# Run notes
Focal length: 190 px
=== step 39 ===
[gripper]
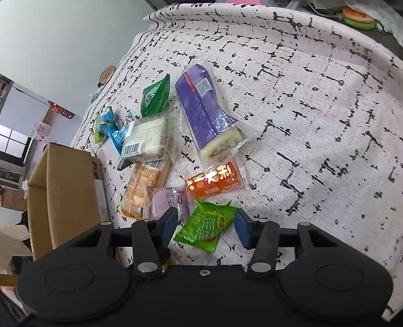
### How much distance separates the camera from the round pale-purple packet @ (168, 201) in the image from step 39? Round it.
0.18 m

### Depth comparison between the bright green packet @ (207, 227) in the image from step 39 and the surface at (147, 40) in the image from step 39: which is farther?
The surface at (147, 40) in the image from step 39

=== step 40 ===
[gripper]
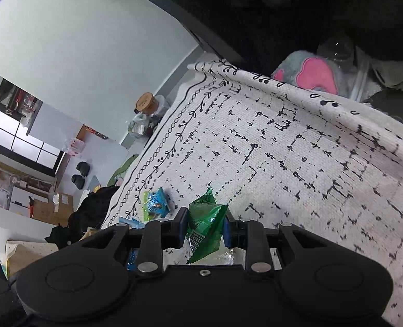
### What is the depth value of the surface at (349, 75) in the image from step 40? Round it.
0.19 m

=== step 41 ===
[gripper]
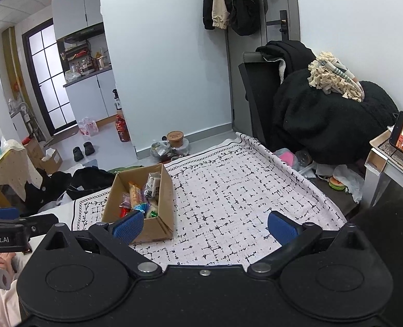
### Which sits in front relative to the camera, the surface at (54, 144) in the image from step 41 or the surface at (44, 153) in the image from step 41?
The surface at (44, 153) in the image from step 41

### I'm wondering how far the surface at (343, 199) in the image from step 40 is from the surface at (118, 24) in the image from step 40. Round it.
1.25 m

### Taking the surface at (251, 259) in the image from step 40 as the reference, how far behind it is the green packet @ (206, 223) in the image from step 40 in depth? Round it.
0.06 m

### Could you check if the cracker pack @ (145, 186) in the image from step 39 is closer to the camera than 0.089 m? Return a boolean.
False

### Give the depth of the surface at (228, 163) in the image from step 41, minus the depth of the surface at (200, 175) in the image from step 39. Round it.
0.45 m

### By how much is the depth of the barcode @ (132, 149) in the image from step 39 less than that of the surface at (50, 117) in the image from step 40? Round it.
1.52 m

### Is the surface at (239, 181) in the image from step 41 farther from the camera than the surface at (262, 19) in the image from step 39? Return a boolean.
True

